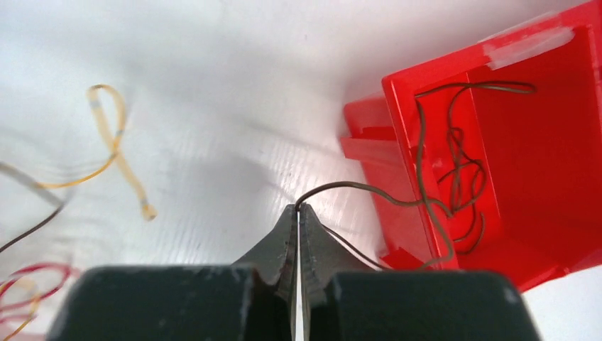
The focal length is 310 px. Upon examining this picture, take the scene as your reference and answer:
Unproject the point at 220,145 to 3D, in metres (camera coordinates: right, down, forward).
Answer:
(-0.048, -0.016, 0.186)

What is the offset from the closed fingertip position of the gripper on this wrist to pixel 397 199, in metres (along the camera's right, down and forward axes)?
(0.055, -0.002, 0.018)

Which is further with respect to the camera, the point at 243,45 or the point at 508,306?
the point at 243,45

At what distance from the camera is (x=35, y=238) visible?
166 millimetres

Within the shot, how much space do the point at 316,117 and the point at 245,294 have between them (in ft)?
0.57

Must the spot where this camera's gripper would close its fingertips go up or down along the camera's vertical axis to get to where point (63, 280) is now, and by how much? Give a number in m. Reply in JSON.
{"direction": "down", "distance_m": 0.045}

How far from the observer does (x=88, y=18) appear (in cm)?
16.2

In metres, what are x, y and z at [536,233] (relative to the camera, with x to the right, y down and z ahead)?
(0.168, 0.044, 0.214)

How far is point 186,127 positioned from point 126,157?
0.122ft

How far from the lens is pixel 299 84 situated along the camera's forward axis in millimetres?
194

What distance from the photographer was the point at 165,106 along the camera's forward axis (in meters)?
0.18

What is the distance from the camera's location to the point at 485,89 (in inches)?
8.28

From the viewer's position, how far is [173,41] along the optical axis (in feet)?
0.57

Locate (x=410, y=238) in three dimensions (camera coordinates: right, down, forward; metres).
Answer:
(0.063, 0.038, 0.175)

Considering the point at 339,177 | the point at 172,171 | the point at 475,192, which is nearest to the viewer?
the point at 172,171

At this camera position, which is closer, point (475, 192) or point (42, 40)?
point (42, 40)

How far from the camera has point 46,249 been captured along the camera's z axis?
0.552ft

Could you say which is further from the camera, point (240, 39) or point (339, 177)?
point (339, 177)

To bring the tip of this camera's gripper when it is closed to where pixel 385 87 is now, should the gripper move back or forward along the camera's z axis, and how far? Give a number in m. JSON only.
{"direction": "back", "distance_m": 0.024}

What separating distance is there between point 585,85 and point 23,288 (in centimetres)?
31.7

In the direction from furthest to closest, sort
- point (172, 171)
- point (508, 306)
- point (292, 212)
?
point (172, 171) > point (292, 212) > point (508, 306)

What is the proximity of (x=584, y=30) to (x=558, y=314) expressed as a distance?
10.24 inches

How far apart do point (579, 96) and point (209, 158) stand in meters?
0.20

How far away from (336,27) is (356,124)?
0.215ft

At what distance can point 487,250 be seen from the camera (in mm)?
235

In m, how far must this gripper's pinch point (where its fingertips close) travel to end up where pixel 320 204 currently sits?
0.06

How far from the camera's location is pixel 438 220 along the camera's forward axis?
135 millimetres
